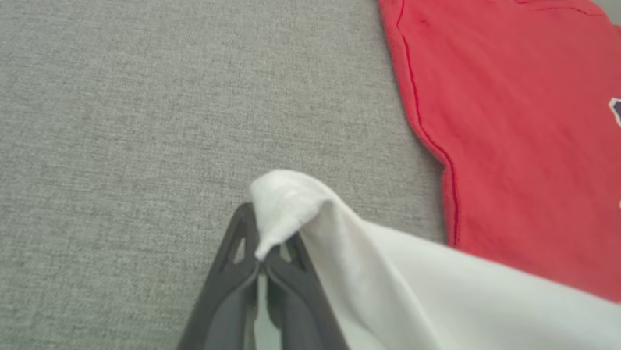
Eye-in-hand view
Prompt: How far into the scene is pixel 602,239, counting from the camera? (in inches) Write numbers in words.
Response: Seven inches.

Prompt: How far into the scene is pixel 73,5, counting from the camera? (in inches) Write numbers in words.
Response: Seven inches.

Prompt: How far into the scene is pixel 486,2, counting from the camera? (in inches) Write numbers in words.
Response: Eleven inches.

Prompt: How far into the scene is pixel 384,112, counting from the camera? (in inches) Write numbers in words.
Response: Seven inches.

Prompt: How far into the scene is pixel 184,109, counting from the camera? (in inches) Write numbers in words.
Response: Six inches.

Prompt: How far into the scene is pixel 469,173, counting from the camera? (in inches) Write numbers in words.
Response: Seven inches.

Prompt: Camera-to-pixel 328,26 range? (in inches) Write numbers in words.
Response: Nine inches.

